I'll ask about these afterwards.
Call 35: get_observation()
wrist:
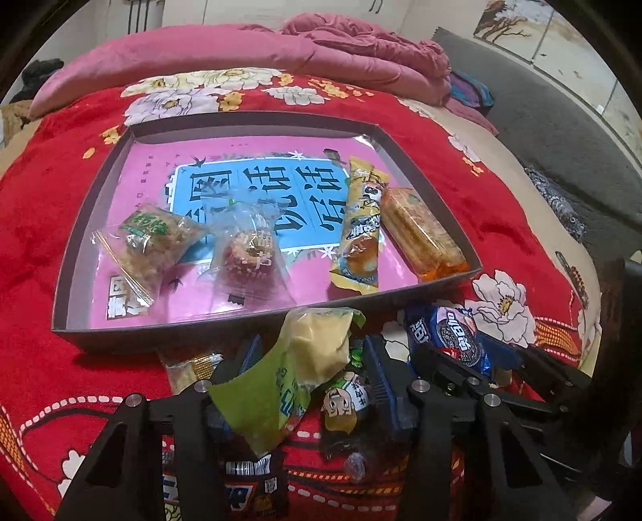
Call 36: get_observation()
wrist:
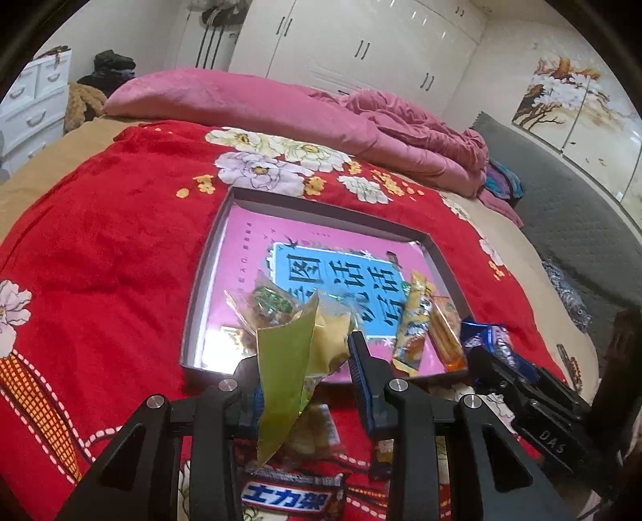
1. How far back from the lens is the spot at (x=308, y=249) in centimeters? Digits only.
29.1
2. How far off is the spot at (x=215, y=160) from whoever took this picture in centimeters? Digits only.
34.8
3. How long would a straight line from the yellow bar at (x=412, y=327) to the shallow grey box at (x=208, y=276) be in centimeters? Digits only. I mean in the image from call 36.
19.8
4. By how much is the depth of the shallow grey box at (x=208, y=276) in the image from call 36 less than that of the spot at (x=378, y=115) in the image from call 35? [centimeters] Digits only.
12.0
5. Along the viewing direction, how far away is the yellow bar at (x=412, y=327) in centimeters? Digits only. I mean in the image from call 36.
22.4
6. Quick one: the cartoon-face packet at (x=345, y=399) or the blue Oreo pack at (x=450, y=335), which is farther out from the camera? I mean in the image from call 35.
blue Oreo pack
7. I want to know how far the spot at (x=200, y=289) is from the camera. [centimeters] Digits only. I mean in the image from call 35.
13.9
